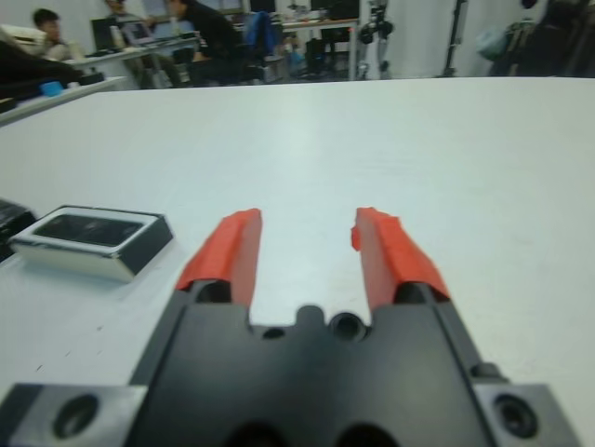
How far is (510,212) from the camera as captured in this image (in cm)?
20.0

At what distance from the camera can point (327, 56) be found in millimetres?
2882

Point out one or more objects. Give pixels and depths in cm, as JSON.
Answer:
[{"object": "box", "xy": [56, 255], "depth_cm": 18.6}]

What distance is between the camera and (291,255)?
18.6cm

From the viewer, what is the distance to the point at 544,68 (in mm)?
1507

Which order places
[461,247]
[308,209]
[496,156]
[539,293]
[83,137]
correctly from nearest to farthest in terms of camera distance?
1. [539,293]
2. [461,247]
3. [308,209]
4. [496,156]
5. [83,137]

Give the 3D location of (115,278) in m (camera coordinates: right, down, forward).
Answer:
(-0.125, 0.025, 0.182)

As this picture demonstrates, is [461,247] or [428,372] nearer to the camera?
[428,372]

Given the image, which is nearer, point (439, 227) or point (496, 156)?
point (439, 227)

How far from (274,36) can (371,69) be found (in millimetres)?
854

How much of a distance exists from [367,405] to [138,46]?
9.611 feet

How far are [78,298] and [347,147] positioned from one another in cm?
27.9

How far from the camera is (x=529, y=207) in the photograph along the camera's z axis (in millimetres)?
203

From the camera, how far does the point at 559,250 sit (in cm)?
16.7

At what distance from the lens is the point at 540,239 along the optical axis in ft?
0.577

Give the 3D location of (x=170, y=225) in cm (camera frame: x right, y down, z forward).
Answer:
(-11.1, -1.3, 22.7)

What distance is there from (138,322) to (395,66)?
3.212 meters

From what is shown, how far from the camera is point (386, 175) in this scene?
25.9 centimetres
